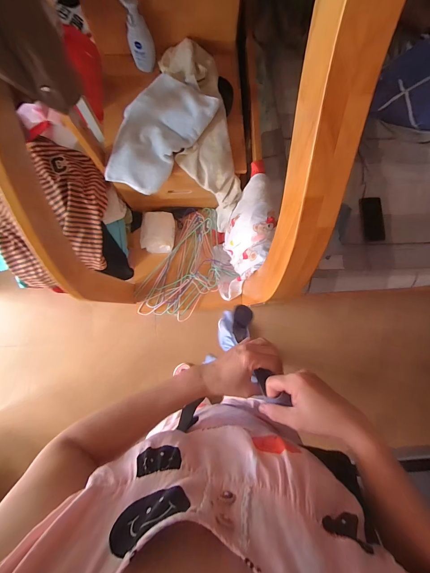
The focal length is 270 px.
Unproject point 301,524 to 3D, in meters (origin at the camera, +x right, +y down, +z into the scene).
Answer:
(0.071, 0.196, 0.220)

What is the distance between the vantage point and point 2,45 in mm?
279

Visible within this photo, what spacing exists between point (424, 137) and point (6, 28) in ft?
4.068

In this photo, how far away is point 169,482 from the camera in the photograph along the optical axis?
0.828 ft

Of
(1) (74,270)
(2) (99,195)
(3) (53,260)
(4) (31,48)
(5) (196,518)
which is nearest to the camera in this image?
(5) (196,518)

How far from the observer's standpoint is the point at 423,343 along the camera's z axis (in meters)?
1.375

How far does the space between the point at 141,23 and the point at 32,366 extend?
133.3cm

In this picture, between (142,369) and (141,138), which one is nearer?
(141,138)

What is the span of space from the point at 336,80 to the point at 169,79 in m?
0.598

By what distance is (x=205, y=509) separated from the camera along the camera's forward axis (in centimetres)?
21.6

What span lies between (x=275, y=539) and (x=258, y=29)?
1.345 meters

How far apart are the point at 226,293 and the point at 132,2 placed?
2.659 ft

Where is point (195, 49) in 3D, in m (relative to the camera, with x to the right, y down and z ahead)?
(-0.050, -0.628, 0.706)

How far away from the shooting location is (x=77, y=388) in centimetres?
127.4

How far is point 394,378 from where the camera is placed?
1.404 metres

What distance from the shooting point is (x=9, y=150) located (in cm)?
37.0

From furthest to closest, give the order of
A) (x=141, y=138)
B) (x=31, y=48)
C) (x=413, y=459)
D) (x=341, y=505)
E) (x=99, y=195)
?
(x=413, y=459) → (x=99, y=195) → (x=141, y=138) → (x=31, y=48) → (x=341, y=505)

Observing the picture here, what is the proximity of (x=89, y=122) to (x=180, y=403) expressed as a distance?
0.804 meters

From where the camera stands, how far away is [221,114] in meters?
0.714

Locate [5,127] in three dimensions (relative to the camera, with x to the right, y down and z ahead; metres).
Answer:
(-0.284, -0.216, 0.362)

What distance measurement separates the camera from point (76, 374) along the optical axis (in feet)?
4.191

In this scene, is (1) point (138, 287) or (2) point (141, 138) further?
(1) point (138, 287)
